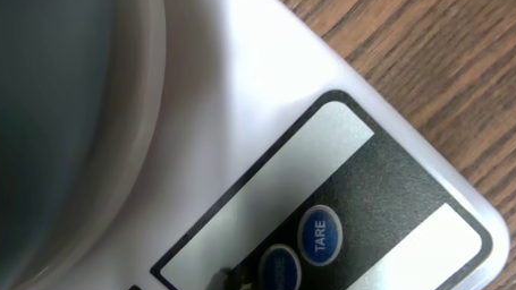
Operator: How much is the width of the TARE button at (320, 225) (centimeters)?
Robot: Close to 1.1 centimeters.
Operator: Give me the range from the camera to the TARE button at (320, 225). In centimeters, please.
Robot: 9.2 centimeters from the camera.
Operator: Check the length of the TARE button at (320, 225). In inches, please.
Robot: Maybe 0.6 inches.
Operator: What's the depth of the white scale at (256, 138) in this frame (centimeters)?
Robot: Approximately 9.2 centimeters.
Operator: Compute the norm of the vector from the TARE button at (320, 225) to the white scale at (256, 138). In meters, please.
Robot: It's about 0.027 meters.
